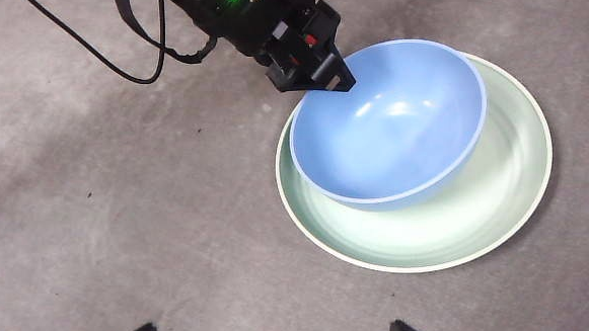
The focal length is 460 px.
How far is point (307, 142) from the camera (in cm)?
35.9
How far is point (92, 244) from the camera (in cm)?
41.3
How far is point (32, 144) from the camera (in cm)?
48.8
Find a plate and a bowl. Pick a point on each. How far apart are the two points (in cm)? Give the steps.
Plate: at (488, 202), depth ≈ 33.2 cm
Bowl: at (386, 122), depth ≈ 37.9 cm
Gap across the image ≈ 9.2 cm
Depth gap = 37.9 - 33.2 = 4.7 cm
Distance = √(gap across the image² + depth gap²) = √(9.2² + 4.7²) = 10.3 cm
